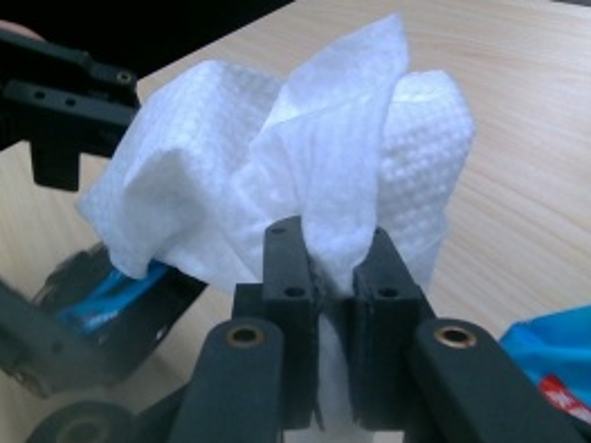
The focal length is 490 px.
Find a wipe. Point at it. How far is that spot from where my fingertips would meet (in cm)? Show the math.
Where the fingertips would meet: pixel (318, 257), depth: about 11.2 cm
Wipe: pixel (331, 145), depth: about 9.7 cm
Forward = object depth - fingertip depth = 9.7 - 11.2 = -1.5 cm
Right of the fingertips: about 0.1 cm
Down from the fingertips: about -2.3 cm
Total distance = sqrt(forward^2 + right^2 + down^2) = sqrt((-1.5)^2 + 0.1^2 + (-2.3)^2) = 2.7 cm
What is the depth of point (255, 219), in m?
0.105
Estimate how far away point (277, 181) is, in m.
0.105
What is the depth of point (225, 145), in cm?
11.0
